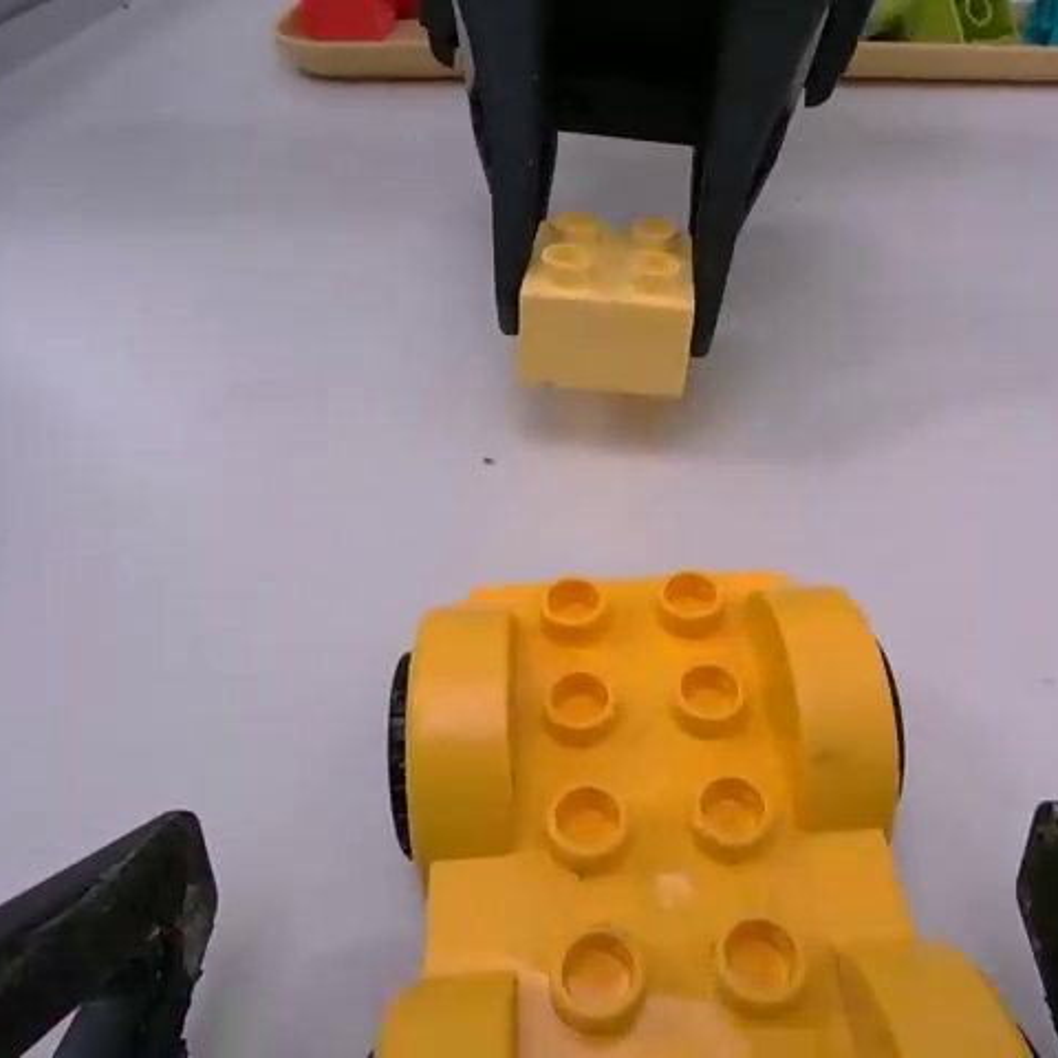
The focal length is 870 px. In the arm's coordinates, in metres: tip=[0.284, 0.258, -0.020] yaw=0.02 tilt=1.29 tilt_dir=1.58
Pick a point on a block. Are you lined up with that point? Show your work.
Block: pixel (607, 296)
Where the gripper would land if lowered straight down: (619, 862)
Offset right in the picture ~ -0.002 m
Offset up in the picture ~ 0.101 m
Picture right, in the arm's axes = (cos(yaw), sin(yaw)) = (cos(0.02), sin(0.02)) = (1.000, 0.020)
Picture up, in the arm's axes = (-sin(yaw), cos(yaw)) = (-0.020, 1.000)
Move = offset right * picture right + offset up * picture up = -0.002 * (1.000, 0.020) + 0.101 * (-0.020, 1.000) = (-0.004, 0.101) m
Target = tip + move = (0.284, 0.258) + (-0.004, 0.101) = (0.280, 0.359) m
Distance to move = sqrt((-0.004)**2 + 0.101**2) = 0.101 m
Lined up (within 0.02 m)? 0.101 >= 0.02, so no
